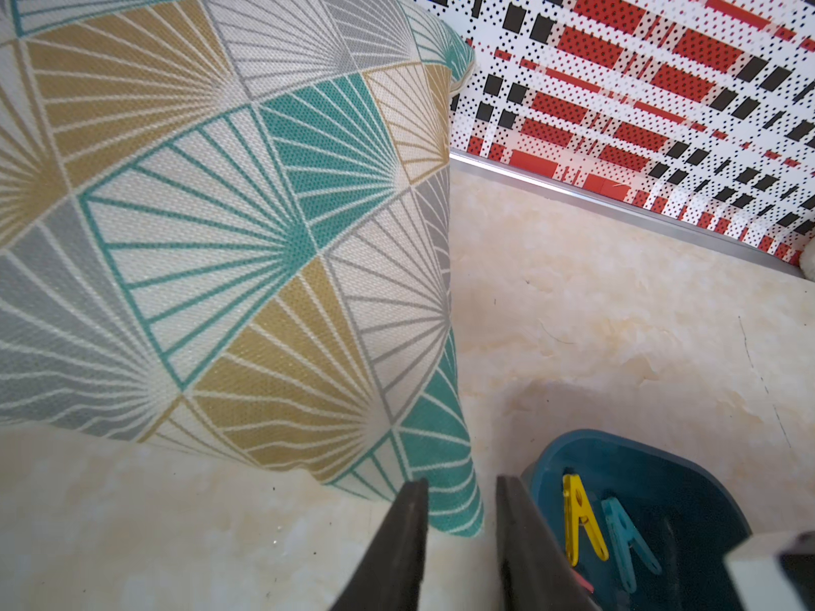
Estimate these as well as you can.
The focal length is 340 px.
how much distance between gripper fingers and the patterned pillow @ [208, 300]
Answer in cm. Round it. 11 cm
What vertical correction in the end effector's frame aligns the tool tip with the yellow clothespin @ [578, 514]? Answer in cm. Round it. down 17 cm
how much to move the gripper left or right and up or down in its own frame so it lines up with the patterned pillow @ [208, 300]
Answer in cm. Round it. left 10 cm, then up 3 cm
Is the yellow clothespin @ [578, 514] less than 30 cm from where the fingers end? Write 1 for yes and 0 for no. 1
